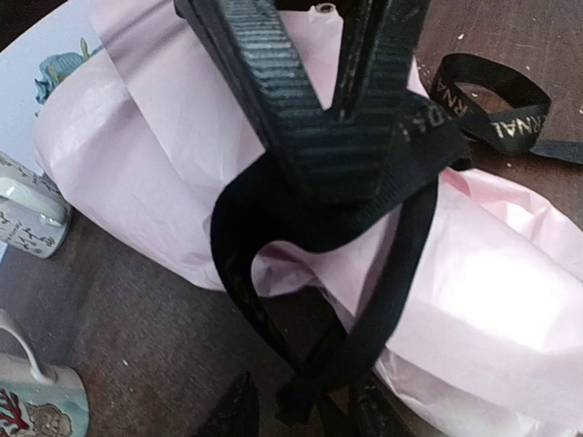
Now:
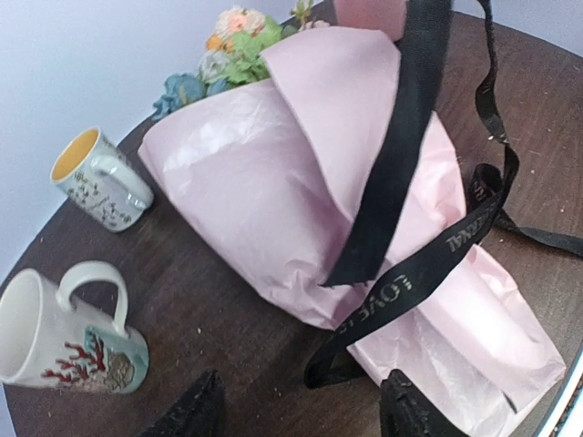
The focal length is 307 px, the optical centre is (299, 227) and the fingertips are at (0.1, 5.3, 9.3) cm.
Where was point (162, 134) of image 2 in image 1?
[43, 124]
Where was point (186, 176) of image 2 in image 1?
[76, 162]
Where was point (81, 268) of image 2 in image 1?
out of view
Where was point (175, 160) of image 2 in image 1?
[61, 148]
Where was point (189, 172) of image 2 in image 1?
[79, 156]
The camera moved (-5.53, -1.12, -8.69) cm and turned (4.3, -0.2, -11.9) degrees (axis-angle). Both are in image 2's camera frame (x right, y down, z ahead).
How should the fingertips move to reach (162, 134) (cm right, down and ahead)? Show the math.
In image 1: (43, 124)
Lens distortion: too large to triangulate
Depth ≈ 26.6 cm
Right of the camera ≈ -13.2 cm
Down from the camera ≈ -9.0 cm
Offset = (right, down, depth) - fingertips = (-13.2, -9.0, 26.6) - (0.1, 5.3, 9.3) = (-13.3, -14.3, 17.3) cm
Between the fingers? no
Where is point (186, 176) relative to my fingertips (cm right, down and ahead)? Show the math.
In image 1: (76, 162)
Lens distortion: too large to triangulate
Depth ≈ 26.3 cm
Right of the camera ≈ -10.3 cm
Down from the camera ≈ -4.7 cm
Offset = (right, down, depth) - fingertips = (-10.3, -4.7, 26.3) - (0.1, 5.3, 9.3) = (-10.4, -10.0, 17.0) cm
Between the fingers? no
